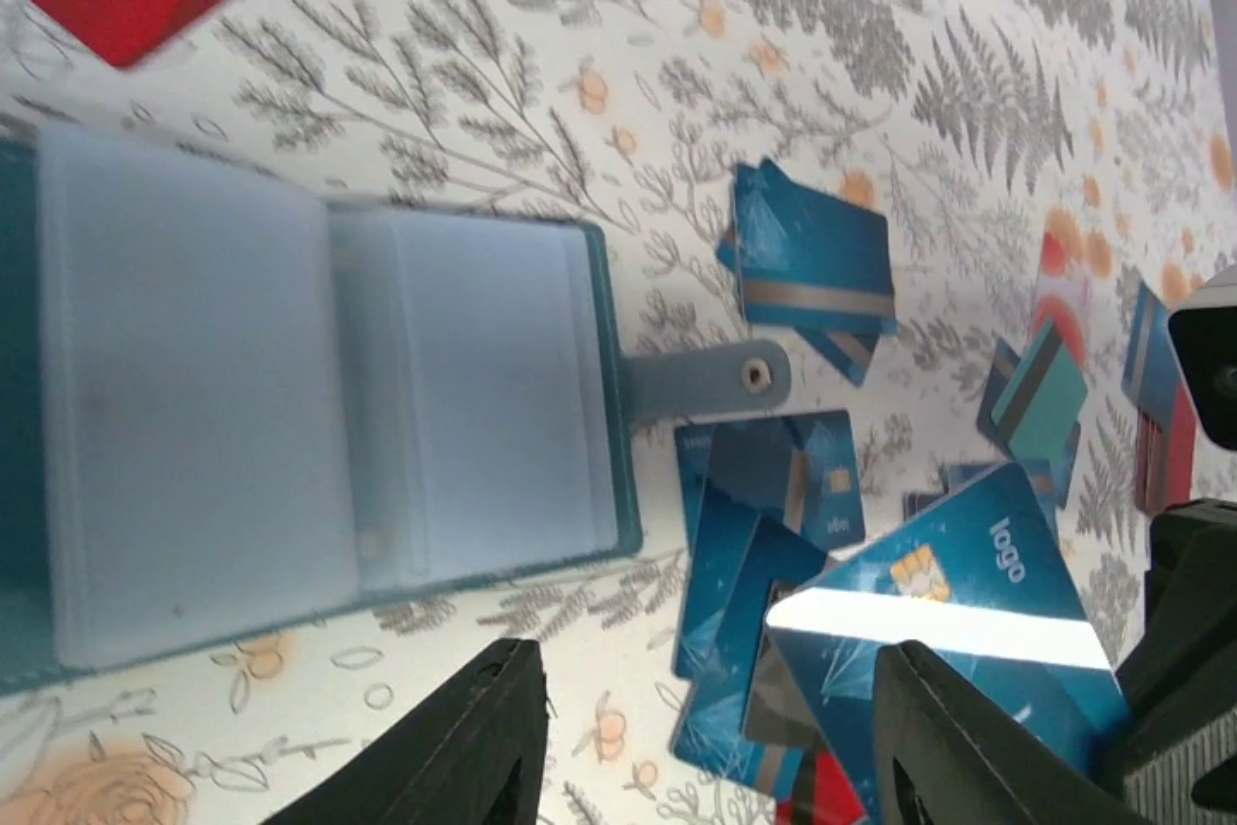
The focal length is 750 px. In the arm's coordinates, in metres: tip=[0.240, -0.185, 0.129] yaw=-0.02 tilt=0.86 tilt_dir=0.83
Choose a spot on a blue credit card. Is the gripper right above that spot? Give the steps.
Blue credit card: pixel (987, 602)
Spot straight below the gripper: (423, 609)
Gap right in the picture ≈ 0.063 m
Gap up in the picture ≈ 0.006 m
Picture right, in the arm's axes = (cos(yaw), sin(yaw)) = (cos(-0.02), sin(-0.02)) = (1.000, -0.020)
Picture up, in the arm's axes = (-sin(yaw), cos(yaw)) = (0.020, 1.000)
Move = gap right × picture right + gap up × picture up = 0.063 × (1.000, -0.020) + 0.006 × (0.020, 1.000) = (0.063, 0.005) m
New position = tip + move = (0.240, -0.185) + (0.063, 0.005) = (0.303, -0.180) m
Length of the move = √(0.063² + 0.005²) = 0.063 m
Lined up (within 0.02 m)? 0.063 ≥ 0.02, so no
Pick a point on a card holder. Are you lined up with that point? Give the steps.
Card holder: pixel (329, 385)
Spot straight below the gripper: (423, 609)
Gap right in the picture ≈ -0.030 m
Gap up in the picture ≈ 0.053 m
Picture right, in the arm's axes = (cos(yaw), sin(yaw)) = (cos(-0.02), sin(-0.02)) = (1.000, -0.020)
Picture up, in the arm's axes = (-sin(yaw), cos(yaw)) = (0.020, 1.000)
Move = gap right × picture right + gap up × picture up = -0.030 × (1.000, -0.020) + 0.053 × (0.020, 1.000) = (-0.029, 0.054) m
New position = tip + move = (0.240, -0.185) + (-0.029, 0.054) = (0.211, -0.131) m
Length of the move = √((-0.029)² + 0.054²) = 0.061 m
Lined up (within 0.02 m)? 0.061 ≥ 0.02, so no
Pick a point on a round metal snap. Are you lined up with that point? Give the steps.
Round metal snap: pixel (753, 370)
Spot straight below the gripper: (423, 609)
Gap right in the picture ≈ 0.081 m
Gap up in the picture ≈ 0.067 m
Picture right, in the arm's axes = (cos(yaw), sin(yaw)) = (cos(-0.02), sin(-0.02)) = (1.000, -0.020)
Picture up, in the arm's axes = (-sin(yaw), cos(yaw)) = (0.020, 1.000)
Move = gap right × picture right + gap up × picture up = 0.081 × (1.000, -0.020) + 0.067 × (0.020, 1.000) = (0.082, 0.065) m
New position = tip + move = (0.240, -0.185) + (0.082, 0.065) = (0.322, -0.120) m
Length of the move = √(0.082² + 0.065²) = 0.105 m
Lined up (within 0.02 m)? 0.105 ≥ 0.02, so no
